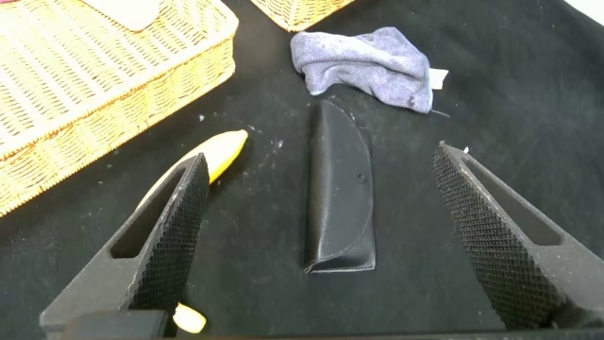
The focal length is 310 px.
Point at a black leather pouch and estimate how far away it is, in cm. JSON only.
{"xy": [341, 244], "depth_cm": 26.7}
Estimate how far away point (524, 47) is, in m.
0.501
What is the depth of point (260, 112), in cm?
35.2
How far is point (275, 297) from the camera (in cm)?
26.9
